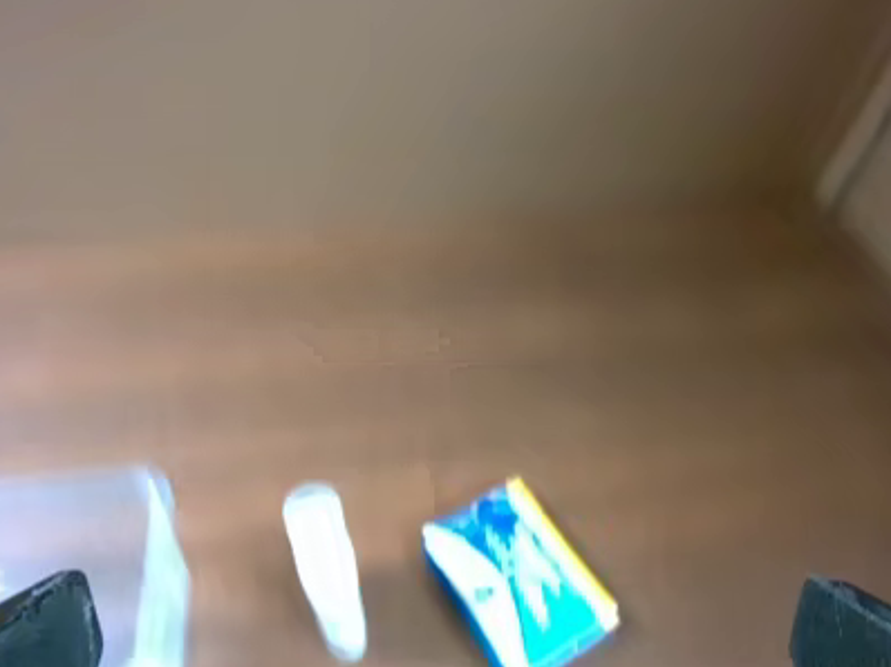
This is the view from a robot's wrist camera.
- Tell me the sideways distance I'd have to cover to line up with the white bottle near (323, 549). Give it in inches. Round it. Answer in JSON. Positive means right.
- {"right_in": -3}
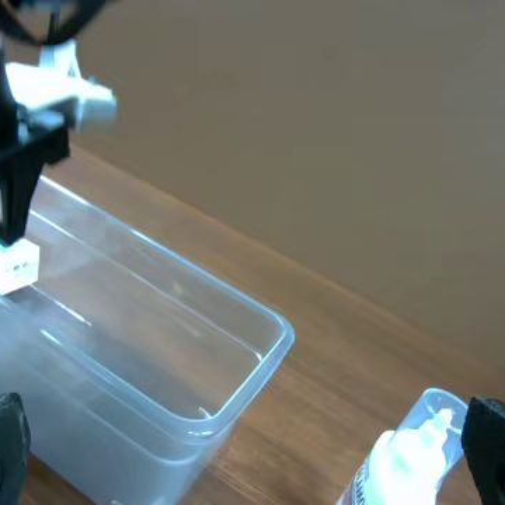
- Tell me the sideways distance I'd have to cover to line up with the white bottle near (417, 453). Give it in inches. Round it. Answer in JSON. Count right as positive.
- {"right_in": 3}
